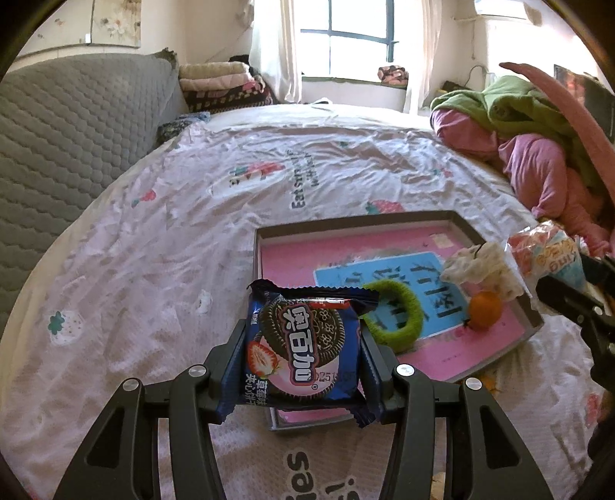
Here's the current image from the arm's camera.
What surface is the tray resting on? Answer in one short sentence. It is resting on a bed with a pale patterned sheet.
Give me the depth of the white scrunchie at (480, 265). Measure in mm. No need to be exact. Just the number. 192
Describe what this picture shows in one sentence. A black gripper holds a blue cookie packet over a shallow pink tray on a bed, with a green ring, an orange round object and a ruffled white item also in view, and a second gripper at the right.
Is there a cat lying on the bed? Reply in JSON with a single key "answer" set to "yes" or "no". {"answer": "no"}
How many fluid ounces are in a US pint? 16 fluid ounces
